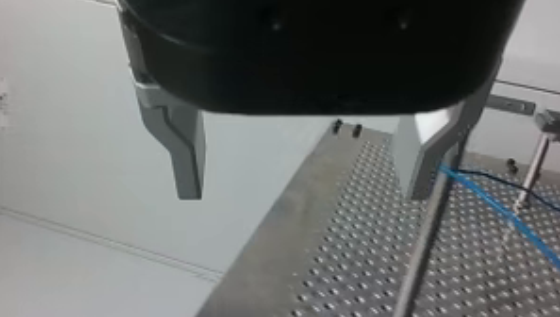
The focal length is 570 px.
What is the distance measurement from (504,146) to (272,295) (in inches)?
38.36

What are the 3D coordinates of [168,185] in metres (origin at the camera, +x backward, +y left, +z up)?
(-1.519, 0.297, -0.073)

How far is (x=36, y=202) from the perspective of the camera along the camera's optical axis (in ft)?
5.446

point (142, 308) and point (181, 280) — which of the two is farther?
point (181, 280)

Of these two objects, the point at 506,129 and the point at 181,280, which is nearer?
the point at 506,129

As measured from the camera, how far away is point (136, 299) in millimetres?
1461

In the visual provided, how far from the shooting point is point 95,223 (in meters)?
1.630

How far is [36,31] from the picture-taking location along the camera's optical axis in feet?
4.765

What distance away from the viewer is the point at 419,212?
1.984ft

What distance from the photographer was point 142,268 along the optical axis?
1.582 meters

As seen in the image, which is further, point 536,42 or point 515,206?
point 536,42

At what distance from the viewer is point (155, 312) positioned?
142.7cm

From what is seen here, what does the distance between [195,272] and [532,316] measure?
1.234 meters

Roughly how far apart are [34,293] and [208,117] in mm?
615

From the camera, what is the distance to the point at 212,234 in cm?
154.3

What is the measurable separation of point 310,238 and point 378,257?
0.061 meters

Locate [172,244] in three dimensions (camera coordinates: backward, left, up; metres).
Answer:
(-1.588, 0.300, -0.239)

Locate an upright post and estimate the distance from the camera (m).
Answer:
(423,261), 0.375 m
